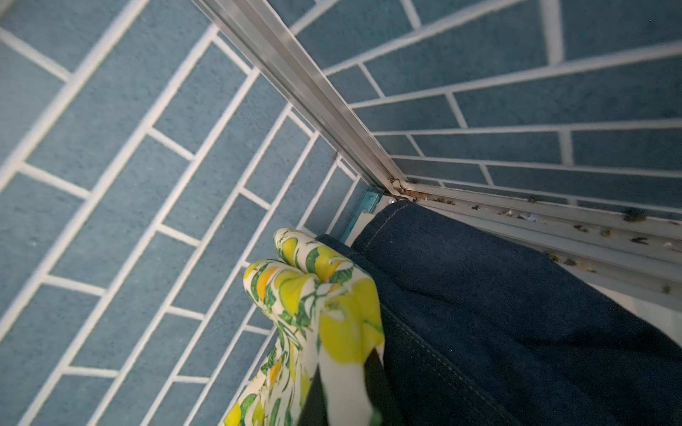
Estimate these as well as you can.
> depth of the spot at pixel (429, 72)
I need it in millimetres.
Maybe 175mm.
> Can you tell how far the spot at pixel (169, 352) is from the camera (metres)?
Approximately 0.24m.
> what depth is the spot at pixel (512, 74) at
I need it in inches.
It's about 6in away.
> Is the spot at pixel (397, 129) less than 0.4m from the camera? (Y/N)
Y
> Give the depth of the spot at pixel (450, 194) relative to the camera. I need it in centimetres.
Roughly 29cm from the viewpoint.
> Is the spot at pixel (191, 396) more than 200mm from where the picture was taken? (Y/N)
Y
